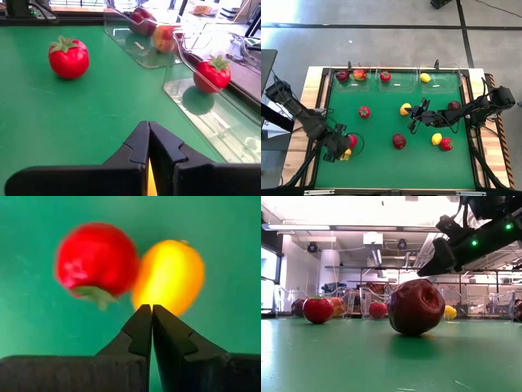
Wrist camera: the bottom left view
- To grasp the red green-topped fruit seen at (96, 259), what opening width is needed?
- 2.6 inches
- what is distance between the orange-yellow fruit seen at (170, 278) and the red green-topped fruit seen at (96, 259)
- 2.4 inches
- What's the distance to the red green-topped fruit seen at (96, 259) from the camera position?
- 5.9 inches
